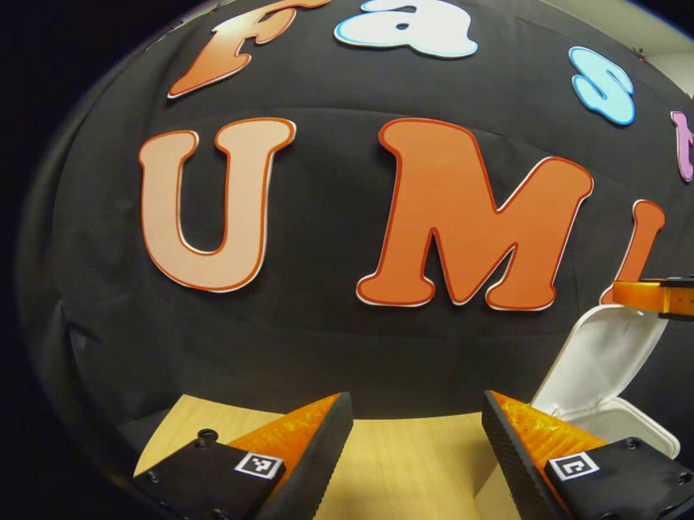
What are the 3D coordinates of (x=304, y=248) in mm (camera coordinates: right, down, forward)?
(-60, -19, 378)

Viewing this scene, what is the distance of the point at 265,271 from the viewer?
392mm

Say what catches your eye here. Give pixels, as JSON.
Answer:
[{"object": "white desktop bin", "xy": [500, 500]}, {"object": "wooden table", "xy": [393, 487]}]

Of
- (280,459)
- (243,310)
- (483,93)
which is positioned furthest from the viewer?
(243,310)

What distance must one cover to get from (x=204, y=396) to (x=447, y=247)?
0.65 meters

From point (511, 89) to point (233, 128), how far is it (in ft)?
1.40

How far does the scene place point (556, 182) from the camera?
1.047ft

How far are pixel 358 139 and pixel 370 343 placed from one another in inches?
13.79

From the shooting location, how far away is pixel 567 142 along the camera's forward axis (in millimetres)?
302

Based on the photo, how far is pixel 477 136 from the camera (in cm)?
31.5

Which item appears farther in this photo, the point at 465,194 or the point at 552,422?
the point at 465,194

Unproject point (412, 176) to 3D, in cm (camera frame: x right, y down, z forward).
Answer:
(8.0, -12.5, 33.4)

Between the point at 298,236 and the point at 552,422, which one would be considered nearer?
the point at 552,422

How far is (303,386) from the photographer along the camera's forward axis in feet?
1.53

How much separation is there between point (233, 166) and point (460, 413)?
70.4 cm

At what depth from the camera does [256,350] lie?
0.45m

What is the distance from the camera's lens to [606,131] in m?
0.28

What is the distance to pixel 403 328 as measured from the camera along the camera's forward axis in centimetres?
41.4
